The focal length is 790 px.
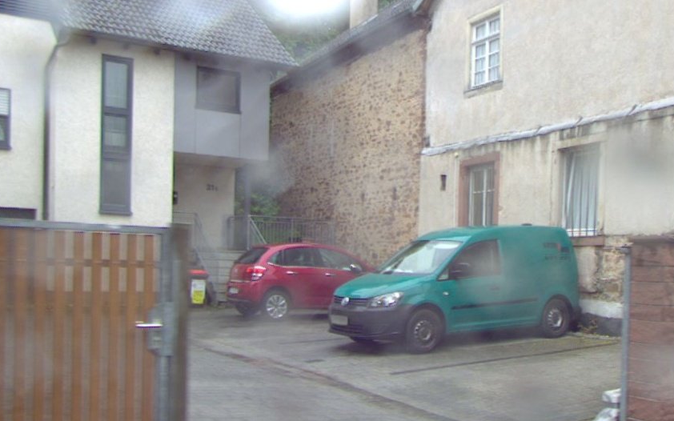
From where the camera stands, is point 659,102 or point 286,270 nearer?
point 659,102

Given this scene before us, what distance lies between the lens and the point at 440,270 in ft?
38.0

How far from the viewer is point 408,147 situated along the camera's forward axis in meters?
18.5

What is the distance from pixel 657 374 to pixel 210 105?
14669 millimetres

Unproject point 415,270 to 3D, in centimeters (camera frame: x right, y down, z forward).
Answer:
(115, 83, 1142)

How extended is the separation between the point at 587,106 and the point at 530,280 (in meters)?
3.26

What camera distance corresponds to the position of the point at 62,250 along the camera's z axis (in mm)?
17630

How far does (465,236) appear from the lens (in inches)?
465

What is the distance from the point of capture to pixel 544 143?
14113 mm

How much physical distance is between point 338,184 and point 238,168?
15.6 ft

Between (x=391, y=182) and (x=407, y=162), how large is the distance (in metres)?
0.77

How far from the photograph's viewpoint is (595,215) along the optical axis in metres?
12.8

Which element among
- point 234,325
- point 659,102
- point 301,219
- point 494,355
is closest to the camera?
point 494,355

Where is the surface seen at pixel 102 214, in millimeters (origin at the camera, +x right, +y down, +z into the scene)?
(-5300, 109, 18091)

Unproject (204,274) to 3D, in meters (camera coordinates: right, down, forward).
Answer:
(-3.20, 1.50, 19.15)

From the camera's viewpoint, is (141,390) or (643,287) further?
(643,287)

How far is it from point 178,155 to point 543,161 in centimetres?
1048

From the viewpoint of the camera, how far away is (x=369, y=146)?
20.3 m

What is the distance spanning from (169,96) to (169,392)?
50.0 feet

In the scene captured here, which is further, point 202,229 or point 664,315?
point 202,229

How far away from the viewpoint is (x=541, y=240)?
41.7ft

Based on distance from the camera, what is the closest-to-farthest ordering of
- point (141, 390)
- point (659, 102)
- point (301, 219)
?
point (141, 390) → point (659, 102) → point (301, 219)

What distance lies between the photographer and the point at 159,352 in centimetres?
447
